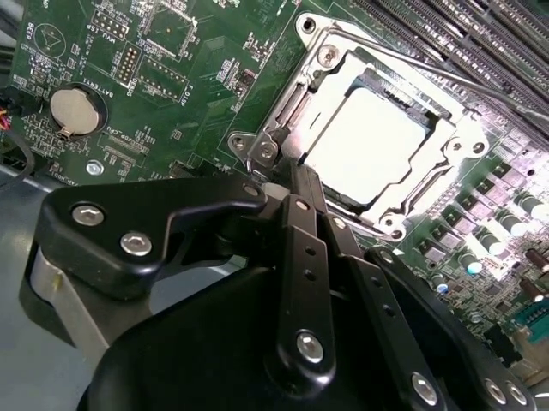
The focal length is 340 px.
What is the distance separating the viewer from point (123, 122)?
5.92 inches

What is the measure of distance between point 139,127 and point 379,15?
0.357ft

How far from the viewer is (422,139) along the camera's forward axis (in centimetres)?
14.6

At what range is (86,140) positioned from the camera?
0.507 ft

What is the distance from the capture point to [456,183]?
0.535ft

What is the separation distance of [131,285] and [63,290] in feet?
0.050

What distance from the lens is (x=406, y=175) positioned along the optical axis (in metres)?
0.155

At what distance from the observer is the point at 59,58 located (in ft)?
0.452

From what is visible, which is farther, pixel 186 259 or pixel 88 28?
pixel 88 28

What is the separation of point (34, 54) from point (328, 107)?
0.122m

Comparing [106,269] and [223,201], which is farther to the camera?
[223,201]

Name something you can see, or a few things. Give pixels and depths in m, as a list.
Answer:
- green motherboard (172, 95): 0.144 m
- cpu (368, 145): 0.145 m
- round coin battery (73, 112): 0.142 m

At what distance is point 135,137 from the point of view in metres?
0.154

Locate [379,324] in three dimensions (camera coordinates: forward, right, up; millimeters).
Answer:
(75, 24, -27)

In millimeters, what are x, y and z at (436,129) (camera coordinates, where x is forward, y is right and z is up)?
(144, 69, 32)

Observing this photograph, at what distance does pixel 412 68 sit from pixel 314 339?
0.389 ft

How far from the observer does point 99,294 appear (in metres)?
0.069

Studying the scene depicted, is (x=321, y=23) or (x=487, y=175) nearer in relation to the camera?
(x=321, y=23)
